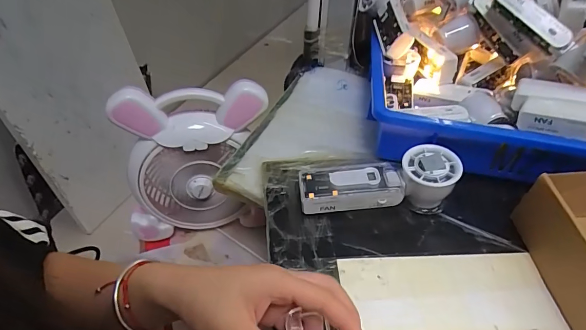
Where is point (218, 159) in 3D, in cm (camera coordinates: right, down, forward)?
(-11.7, -0.9, 57.7)

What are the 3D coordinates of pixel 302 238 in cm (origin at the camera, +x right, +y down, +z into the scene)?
(1.0, 7.4, 37.1)

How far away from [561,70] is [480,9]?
146mm

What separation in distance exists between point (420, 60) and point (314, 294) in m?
0.446

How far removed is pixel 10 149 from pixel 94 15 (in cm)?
49.5

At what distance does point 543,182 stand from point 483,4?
0.309 meters

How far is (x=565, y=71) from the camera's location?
1.504ft

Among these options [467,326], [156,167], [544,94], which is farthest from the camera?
[156,167]

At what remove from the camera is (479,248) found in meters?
0.374

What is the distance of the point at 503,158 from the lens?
0.426 m

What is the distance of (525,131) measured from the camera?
0.402 metres

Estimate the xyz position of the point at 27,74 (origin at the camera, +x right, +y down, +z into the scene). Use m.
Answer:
(-0.820, -0.280, 1.129)

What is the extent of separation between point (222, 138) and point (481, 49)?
1.556 ft

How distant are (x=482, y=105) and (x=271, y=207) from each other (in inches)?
11.58

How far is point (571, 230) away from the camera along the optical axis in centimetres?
32.4

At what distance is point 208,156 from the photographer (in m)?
0.568

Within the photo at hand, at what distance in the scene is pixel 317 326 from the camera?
280mm

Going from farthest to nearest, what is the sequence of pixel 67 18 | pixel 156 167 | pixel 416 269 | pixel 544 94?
pixel 67 18 > pixel 156 167 > pixel 544 94 > pixel 416 269

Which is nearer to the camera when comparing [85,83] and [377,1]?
[377,1]

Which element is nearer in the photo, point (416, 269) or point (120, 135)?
point (416, 269)

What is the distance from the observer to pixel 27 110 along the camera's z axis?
3.698ft

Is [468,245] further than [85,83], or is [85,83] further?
[85,83]

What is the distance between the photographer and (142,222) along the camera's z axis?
633mm
